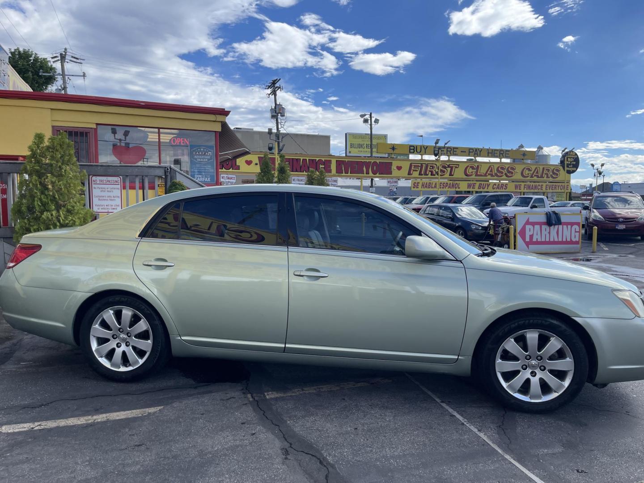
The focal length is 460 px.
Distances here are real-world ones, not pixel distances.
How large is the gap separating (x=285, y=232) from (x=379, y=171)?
109 ft

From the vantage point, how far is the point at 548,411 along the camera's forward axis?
134 inches

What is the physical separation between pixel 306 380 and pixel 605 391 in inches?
99.9

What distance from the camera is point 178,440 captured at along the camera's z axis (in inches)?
117

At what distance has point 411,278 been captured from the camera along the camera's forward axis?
343 centimetres

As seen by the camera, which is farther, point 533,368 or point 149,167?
point 149,167

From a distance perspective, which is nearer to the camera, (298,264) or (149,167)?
(298,264)

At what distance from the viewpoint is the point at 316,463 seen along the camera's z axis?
2732mm

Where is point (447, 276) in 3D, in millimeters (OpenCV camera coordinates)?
(937, 261, 3420)

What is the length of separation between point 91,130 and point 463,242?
37.4 feet

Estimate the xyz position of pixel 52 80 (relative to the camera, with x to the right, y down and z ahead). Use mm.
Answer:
(-24718, -14765, 42062)

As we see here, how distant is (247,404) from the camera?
3.48 metres

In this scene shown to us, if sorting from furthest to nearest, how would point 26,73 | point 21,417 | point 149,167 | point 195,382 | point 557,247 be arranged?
1. point 26,73
2. point 557,247
3. point 149,167
4. point 195,382
5. point 21,417

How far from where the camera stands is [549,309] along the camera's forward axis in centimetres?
335

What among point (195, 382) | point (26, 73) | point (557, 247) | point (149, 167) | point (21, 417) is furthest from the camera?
point (26, 73)

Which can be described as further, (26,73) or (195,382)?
(26,73)

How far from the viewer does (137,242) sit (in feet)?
12.6

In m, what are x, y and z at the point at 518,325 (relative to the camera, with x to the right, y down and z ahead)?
(1.43, 0.62, 3.36)

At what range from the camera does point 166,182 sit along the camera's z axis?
321 inches

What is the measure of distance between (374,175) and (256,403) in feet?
110

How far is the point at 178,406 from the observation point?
3434 millimetres

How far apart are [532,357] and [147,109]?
39.3 feet

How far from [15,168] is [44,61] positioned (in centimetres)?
4216
